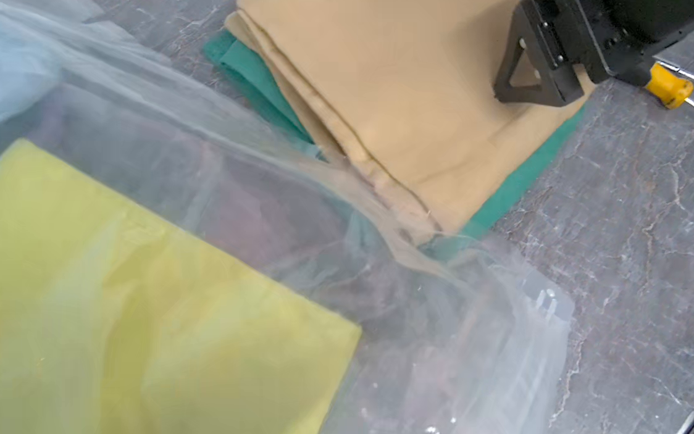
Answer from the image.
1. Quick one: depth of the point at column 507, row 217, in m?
0.345
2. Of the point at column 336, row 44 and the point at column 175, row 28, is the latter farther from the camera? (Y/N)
Y
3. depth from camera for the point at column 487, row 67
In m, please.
0.329
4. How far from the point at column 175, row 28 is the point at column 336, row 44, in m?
0.203
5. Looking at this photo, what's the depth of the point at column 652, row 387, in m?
0.286
